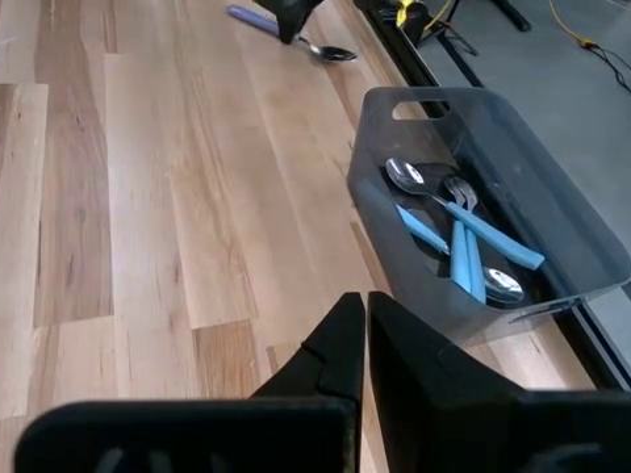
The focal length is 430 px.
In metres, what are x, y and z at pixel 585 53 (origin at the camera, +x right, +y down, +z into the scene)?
(1.783, -1.211, 2.749)

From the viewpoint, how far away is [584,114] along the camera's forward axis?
2283mm

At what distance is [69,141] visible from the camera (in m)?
0.34

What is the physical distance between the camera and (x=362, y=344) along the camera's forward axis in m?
0.07

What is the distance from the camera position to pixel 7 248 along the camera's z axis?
0.28 metres

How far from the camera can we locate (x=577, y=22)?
3.00 meters

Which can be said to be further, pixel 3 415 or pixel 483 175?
pixel 483 175

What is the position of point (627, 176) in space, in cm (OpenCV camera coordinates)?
(152.6, -29.3, 202.9)

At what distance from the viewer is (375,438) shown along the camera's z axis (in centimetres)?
26.0

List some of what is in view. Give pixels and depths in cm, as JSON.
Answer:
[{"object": "grey bin", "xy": [581, 225], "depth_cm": 31.0}]

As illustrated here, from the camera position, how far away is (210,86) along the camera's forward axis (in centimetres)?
41.8

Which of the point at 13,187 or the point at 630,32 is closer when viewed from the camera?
the point at 13,187

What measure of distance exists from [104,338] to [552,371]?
0.31 m

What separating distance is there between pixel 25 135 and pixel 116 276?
150mm

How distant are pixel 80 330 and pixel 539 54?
3036 mm

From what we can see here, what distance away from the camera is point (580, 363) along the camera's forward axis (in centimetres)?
31.7

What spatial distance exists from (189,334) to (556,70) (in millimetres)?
2916

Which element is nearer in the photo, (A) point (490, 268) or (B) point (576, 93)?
(A) point (490, 268)
